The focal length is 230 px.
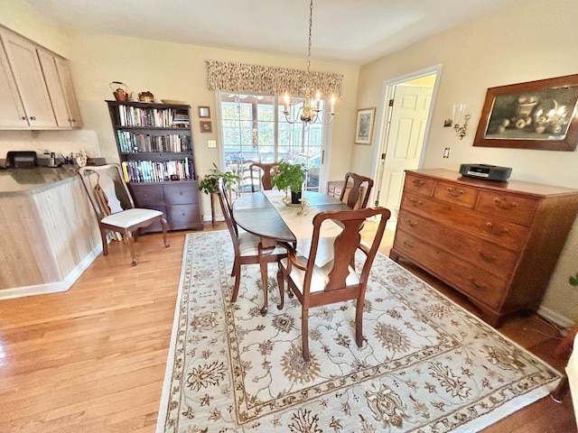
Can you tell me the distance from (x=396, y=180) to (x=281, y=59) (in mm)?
2604

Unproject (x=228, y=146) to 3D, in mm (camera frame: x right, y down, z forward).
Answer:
(-951, -1109, 3670)

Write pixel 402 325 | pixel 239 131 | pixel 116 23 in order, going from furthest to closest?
1. pixel 239 131
2. pixel 116 23
3. pixel 402 325

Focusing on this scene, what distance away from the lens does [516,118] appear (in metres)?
1.96

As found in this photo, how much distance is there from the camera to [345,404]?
1236 mm

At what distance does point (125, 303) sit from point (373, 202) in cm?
359

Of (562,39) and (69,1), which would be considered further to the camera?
(69,1)

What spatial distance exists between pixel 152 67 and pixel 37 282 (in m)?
2.79

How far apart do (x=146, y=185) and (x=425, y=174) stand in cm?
333

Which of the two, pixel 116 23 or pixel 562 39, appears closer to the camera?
pixel 562 39

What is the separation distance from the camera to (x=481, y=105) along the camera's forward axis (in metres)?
2.22

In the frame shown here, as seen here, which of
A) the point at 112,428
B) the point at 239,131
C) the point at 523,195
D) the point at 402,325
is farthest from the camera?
the point at 239,131

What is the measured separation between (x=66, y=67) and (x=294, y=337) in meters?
3.95

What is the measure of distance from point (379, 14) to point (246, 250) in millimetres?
2556

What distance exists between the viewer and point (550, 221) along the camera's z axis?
1.56 meters

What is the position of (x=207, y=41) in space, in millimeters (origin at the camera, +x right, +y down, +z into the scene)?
(-1045, -2246, 2963)

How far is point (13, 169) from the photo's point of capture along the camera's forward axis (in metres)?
2.48

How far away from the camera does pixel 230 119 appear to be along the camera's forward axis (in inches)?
141

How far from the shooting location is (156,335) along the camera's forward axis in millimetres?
1658

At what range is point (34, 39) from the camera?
2299 millimetres

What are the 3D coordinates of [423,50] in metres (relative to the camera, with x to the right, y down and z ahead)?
(1.58, -1.96, 2.73)

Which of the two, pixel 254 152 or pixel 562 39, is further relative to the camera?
pixel 254 152

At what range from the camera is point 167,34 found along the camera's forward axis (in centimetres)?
279
